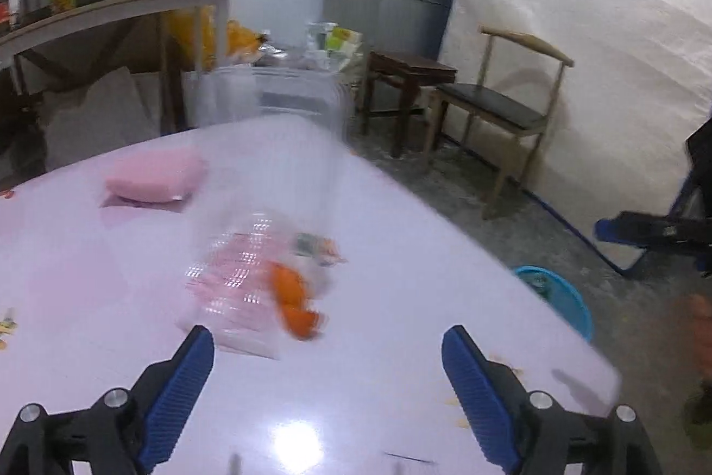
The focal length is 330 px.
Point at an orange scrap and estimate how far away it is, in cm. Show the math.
Location: (294, 306)
Opposite edges: (276, 263), (310, 339)
Size in the image = sqrt((310 - 276)^2 + (339 - 263)^2) = 83 px
Real size ≈ 6.0 cm
Distance = focal length * real size / size in the image = 330 * 6.0 / 83 = 23.9 cm
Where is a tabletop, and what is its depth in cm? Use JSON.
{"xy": [68, 271], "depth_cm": 24.1}
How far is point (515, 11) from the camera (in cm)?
108.0
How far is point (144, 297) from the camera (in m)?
0.233
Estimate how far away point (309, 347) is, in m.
0.217
